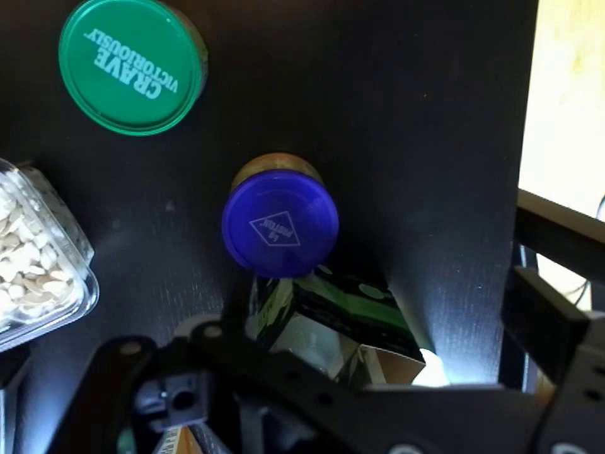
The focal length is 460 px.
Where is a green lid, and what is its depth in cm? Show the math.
Pixel: (133, 57)
Opposite edges: (60, 67), (205, 67)
Size in the image = 205 − 60 = 145 px
Physical size ≈ 9.1 cm
Distance = focal length × physical size / size in the image = 460 × 9.1 / 145 = 28.9 cm
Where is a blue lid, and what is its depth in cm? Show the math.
Pixel: (280, 215)
Opposite edges: (222, 224), (338, 224)
Size in the image = 338 − 222 = 116 px
Physical size ≈ 8.6 cm
Distance = focal length × physical size / size in the image = 460 × 8.6 / 116 = 34.1 cm
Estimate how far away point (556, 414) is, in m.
0.078
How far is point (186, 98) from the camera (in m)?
0.306
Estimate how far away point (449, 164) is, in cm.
40.3
